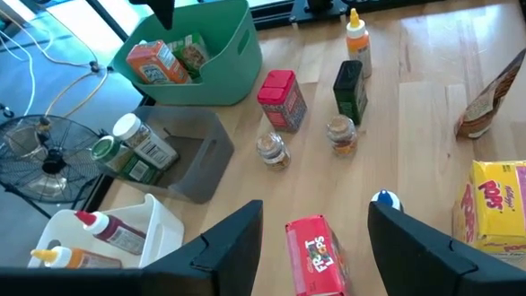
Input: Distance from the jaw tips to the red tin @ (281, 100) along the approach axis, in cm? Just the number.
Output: 33.8
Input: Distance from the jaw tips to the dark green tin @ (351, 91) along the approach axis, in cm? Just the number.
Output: 31.0
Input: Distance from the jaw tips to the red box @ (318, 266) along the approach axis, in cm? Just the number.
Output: 10.0
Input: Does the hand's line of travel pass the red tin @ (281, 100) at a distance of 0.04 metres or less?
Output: Yes.
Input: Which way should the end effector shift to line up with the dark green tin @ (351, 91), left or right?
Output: right
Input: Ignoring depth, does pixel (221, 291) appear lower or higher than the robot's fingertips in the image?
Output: Lower.
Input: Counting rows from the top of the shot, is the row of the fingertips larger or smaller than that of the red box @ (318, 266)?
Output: Smaller.
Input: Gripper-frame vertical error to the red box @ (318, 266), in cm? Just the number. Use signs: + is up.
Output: -10.8
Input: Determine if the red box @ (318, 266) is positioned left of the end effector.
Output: No.
